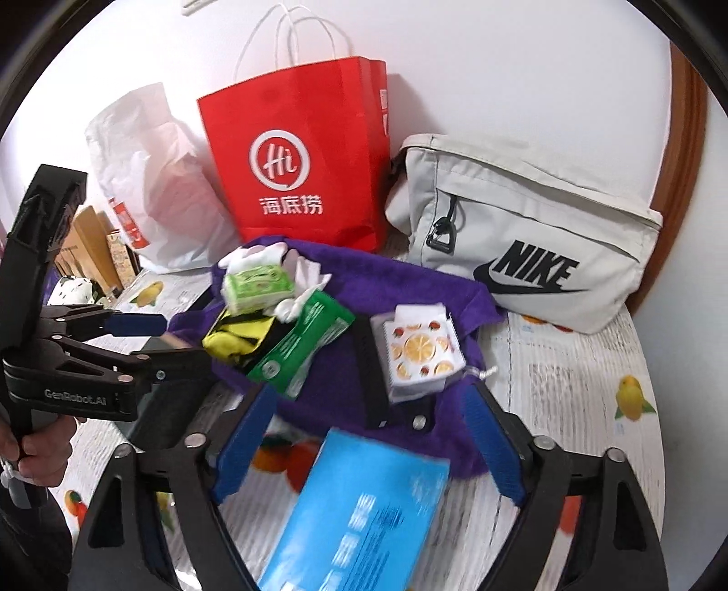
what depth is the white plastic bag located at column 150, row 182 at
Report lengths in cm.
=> I'd estimate 27.4 cm.
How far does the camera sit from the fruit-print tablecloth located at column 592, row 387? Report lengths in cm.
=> That's 23.3 cm.
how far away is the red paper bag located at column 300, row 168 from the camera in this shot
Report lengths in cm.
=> Roughly 30.5 cm.
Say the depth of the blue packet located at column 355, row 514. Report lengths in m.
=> About 0.137 m from the camera.
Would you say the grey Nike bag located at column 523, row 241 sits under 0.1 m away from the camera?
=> No
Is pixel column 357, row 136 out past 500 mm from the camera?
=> No
